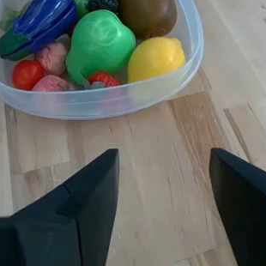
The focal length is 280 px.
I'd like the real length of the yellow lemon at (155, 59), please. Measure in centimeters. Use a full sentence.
The actual length of the yellow lemon at (155, 59) is close to 4.4 cm.
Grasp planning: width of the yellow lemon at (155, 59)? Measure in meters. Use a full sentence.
To grasp the yellow lemon at (155, 59), the gripper must open about 0.029 m.
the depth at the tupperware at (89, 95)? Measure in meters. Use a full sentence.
The range from the camera to the tupperware at (89, 95) is 0.199 m.
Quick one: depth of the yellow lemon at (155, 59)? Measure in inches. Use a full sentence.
Along the camera's viewing axis, the yellow lemon at (155, 59) is 8.1 in out.
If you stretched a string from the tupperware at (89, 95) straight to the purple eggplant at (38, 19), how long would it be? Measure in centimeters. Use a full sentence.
The real-world distance between the tupperware at (89, 95) and the purple eggplant at (38, 19) is approximately 7.0 cm.
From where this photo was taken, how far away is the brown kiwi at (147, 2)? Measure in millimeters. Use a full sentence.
The brown kiwi at (147, 2) is at a depth of 226 mm.
